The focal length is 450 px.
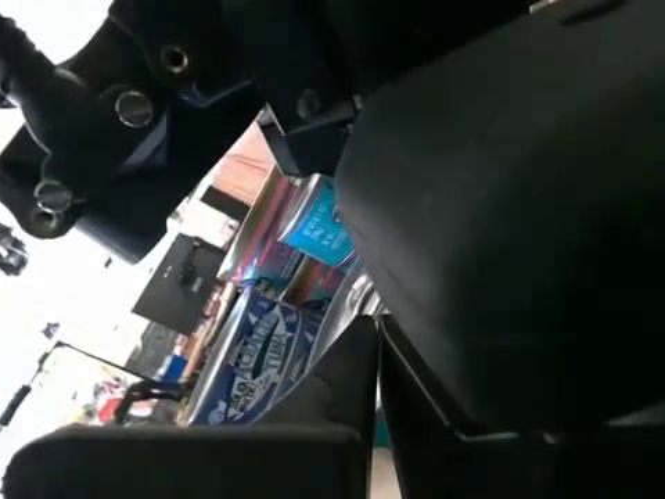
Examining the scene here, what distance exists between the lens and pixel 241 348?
217mm

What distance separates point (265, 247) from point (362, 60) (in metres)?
0.19

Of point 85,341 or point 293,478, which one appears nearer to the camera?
point 293,478

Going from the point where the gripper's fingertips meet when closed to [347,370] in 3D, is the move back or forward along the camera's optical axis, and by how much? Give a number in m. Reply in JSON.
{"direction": "back", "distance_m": 0.035}

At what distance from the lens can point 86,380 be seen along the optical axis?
3189 mm

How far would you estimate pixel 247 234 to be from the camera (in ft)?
0.86

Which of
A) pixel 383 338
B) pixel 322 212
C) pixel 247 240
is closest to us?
pixel 383 338

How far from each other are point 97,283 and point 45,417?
98.1 centimetres

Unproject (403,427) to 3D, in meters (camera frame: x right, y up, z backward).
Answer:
(0.013, -0.032, -0.080)

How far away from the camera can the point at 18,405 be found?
3007mm

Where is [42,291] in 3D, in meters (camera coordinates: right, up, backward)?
(-2.129, -0.310, -3.280)

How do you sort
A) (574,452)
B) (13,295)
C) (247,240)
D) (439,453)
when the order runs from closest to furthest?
1. (574,452)
2. (439,453)
3. (247,240)
4. (13,295)

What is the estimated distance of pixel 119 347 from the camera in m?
3.31

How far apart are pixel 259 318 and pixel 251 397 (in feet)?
0.13

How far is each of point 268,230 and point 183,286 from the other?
308.1 cm

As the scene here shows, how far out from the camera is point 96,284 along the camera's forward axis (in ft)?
11.05

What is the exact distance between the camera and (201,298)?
316.8 centimetres

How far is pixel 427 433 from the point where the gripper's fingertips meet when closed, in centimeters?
4.3

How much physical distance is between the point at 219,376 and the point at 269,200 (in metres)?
0.10

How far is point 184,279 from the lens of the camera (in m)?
3.17

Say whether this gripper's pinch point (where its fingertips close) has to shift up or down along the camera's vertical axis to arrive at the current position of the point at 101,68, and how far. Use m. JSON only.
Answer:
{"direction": "up", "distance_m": 0.051}

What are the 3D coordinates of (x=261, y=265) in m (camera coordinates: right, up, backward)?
(-0.042, -0.009, -0.264)

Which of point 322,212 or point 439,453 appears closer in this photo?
point 439,453

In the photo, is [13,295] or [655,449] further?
[13,295]

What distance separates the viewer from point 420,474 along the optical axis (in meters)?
0.07

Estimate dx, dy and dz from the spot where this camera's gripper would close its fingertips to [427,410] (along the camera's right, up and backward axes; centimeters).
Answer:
(0.3, -0.4, 4.3)

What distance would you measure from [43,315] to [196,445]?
386.6cm
